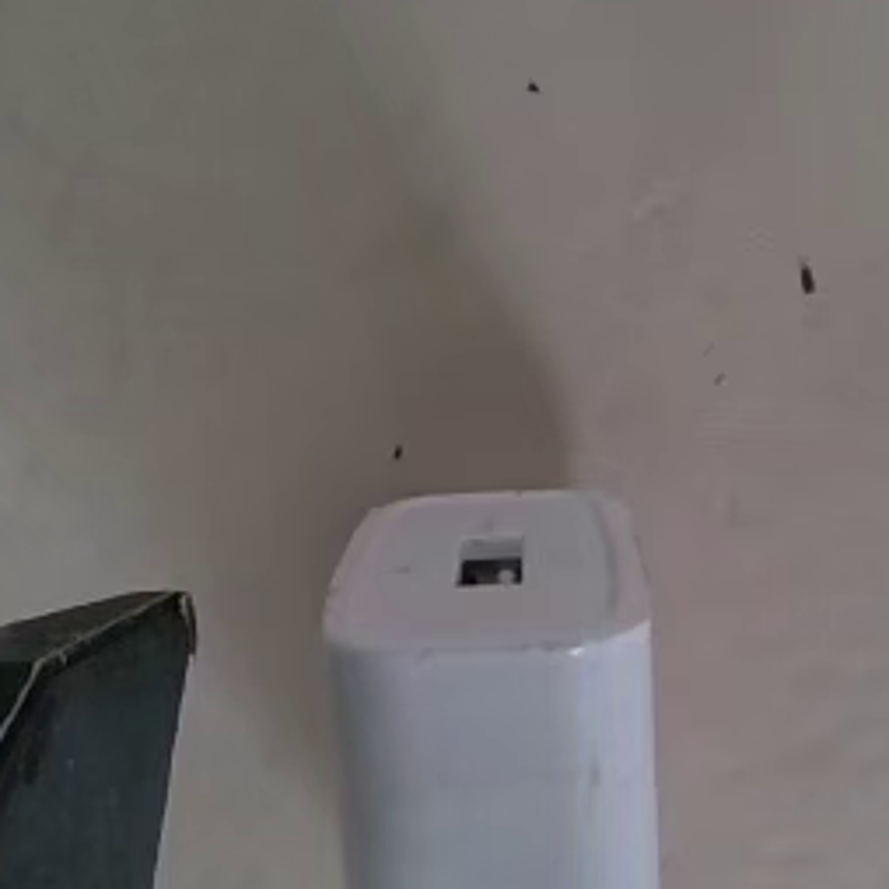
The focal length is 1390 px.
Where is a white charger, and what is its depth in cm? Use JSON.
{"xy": [488, 614], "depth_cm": 9.7}
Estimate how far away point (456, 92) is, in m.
0.119
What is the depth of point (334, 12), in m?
0.117
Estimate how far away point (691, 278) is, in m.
0.123
